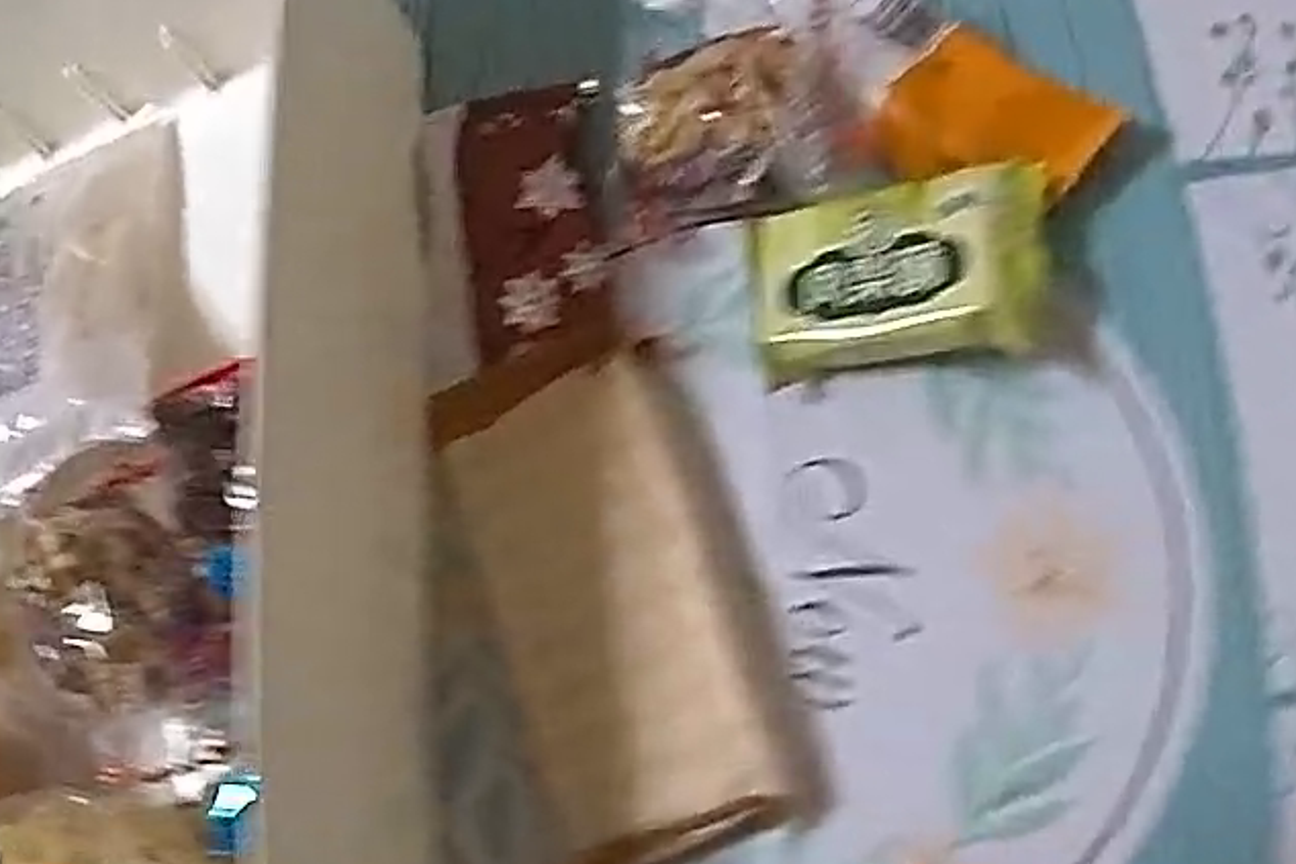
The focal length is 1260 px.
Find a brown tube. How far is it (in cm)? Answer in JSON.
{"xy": [632, 593], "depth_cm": 28.0}
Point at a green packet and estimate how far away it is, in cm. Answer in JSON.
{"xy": [888, 276], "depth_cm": 26.1}
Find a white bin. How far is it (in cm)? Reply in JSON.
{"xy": [346, 305], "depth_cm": 28.2}
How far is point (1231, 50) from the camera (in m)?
0.260
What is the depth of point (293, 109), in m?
0.265
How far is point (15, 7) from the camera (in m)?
0.341
